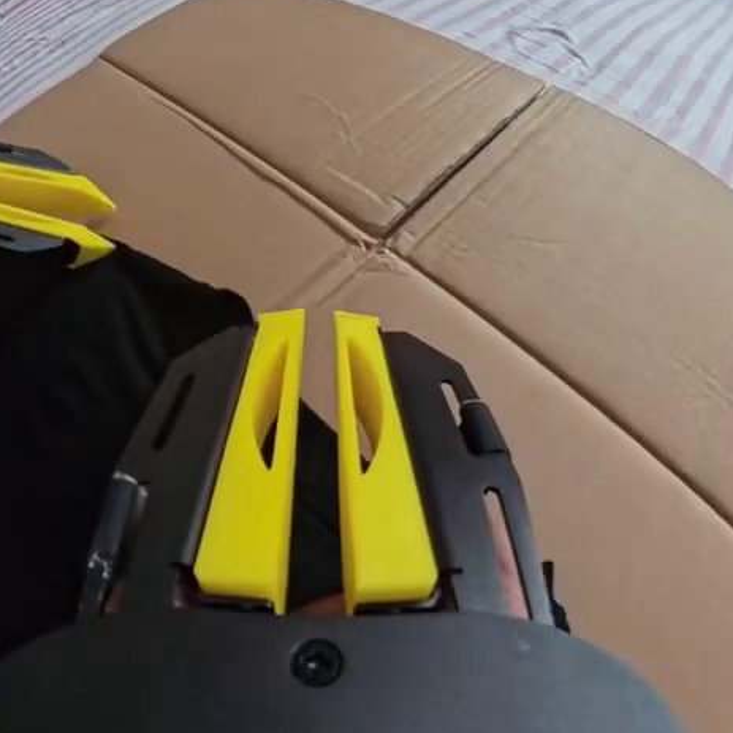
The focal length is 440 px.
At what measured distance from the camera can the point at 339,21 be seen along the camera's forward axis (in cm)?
49.1

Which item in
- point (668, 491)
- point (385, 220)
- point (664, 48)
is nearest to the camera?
point (668, 491)

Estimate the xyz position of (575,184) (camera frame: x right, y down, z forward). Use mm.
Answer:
(200, -165, 373)

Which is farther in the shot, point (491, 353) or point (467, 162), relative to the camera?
point (467, 162)

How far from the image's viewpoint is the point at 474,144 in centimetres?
39.5

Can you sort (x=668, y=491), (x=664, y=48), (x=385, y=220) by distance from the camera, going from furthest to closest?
(x=664, y=48), (x=385, y=220), (x=668, y=491)

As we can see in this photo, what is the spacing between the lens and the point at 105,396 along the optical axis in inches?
11.95

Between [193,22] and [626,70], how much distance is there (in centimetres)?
65.3

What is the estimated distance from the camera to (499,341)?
32.5 centimetres

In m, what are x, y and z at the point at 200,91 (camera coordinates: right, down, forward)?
(-0.198, -0.334, 0.449)

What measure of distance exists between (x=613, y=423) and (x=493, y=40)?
0.535 m

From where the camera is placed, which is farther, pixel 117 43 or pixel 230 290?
pixel 117 43

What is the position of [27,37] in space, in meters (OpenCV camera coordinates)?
(-0.705, -0.683, 0.589)

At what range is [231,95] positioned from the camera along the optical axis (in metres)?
0.440

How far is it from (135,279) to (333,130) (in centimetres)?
24.5

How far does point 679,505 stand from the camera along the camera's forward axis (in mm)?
274

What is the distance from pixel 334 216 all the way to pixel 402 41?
0.300m

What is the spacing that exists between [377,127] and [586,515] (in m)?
0.389

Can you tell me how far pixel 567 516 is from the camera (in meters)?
0.278

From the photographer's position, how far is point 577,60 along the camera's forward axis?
0.489m

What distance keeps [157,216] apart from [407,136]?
0.259 m

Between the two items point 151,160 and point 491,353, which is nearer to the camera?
point 491,353

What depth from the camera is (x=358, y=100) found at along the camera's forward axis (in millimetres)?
425
